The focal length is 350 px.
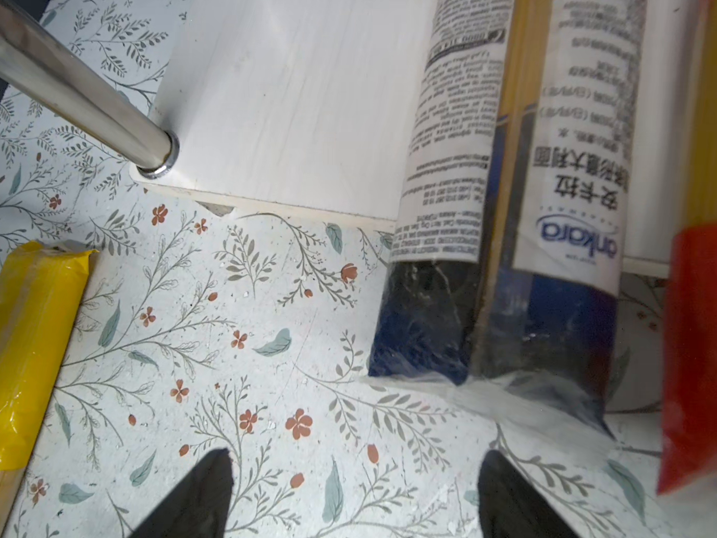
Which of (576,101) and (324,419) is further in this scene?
(324,419)

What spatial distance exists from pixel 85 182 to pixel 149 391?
20.2 cm

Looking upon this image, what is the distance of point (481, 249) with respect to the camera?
0.118m

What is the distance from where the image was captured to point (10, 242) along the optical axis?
0.331 metres

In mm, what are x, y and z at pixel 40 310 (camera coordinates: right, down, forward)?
(-242, 30, 264)

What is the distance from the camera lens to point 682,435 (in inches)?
4.10

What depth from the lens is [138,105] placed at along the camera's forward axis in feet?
1.081

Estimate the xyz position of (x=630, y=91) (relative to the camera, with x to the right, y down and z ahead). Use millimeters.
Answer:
(99, -60, 128)

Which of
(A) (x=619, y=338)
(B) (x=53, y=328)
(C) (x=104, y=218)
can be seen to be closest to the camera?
(A) (x=619, y=338)

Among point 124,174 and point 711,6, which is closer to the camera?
point 711,6

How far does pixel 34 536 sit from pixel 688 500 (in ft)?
1.307

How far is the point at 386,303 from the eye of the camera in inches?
5.43

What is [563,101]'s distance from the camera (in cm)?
12.4

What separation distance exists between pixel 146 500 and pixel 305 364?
137mm

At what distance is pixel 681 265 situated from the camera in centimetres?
11.7

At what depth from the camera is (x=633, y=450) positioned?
0.170 meters

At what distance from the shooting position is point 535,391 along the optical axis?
11.2 centimetres

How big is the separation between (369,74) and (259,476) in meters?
0.227

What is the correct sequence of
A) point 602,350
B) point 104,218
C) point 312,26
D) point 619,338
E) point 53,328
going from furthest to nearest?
point 104,218 → point 53,328 → point 312,26 → point 619,338 → point 602,350

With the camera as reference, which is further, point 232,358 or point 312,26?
point 232,358

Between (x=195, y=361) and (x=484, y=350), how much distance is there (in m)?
0.208

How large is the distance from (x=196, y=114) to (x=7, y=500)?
0.955ft

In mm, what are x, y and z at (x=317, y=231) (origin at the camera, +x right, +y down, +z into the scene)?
(-29, -25, 245)
